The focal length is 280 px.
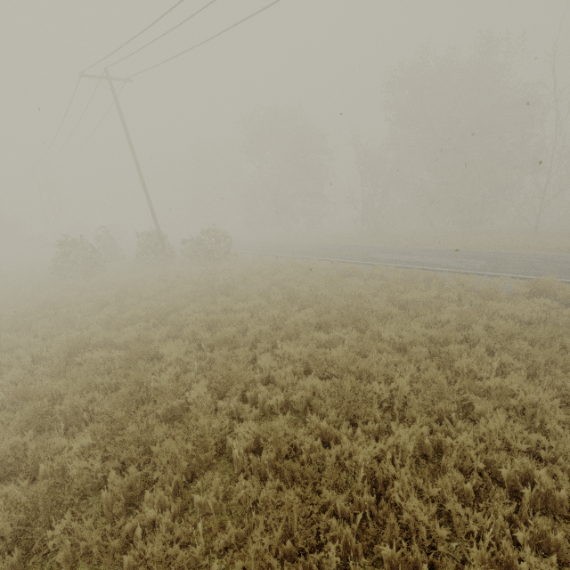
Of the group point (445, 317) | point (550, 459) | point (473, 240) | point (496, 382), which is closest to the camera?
point (550, 459)

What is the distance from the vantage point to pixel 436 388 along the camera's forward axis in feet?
16.6

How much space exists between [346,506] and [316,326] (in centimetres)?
575

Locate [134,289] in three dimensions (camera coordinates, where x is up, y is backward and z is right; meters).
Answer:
(-0.21, -14.61, -7.74)

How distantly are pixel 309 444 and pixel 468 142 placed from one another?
30.5m

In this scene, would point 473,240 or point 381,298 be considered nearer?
point 381,298

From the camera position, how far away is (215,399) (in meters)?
5.59

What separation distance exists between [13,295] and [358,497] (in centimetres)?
1860

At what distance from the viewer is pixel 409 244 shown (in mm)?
24938

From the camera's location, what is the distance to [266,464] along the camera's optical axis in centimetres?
412

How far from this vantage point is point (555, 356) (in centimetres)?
567

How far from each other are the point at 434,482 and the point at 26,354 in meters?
9.95

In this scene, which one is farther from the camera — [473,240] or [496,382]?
[473,240]

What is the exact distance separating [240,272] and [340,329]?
992 centimetres

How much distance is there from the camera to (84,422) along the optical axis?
5383mm

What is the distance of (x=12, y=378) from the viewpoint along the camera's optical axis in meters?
6.62

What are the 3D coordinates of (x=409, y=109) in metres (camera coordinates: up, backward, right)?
(16.90, -27.38, 11.93)

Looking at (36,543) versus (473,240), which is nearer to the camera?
(36,543)

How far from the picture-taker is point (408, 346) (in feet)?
23.6

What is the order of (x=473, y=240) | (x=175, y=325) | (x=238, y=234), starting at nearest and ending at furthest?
1. (x=175, y=325)
2. (x=473, y=240)
3. (x=238, y=234)
